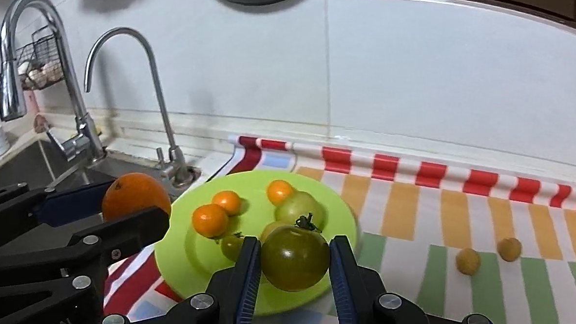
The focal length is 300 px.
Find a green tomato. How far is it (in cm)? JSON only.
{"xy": [294, 257], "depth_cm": 10.9}
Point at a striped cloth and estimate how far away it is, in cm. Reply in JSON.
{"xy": [461, 219], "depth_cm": 33.0}
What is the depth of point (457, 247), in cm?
29.3
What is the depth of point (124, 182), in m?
0.145
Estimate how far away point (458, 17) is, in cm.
28.5
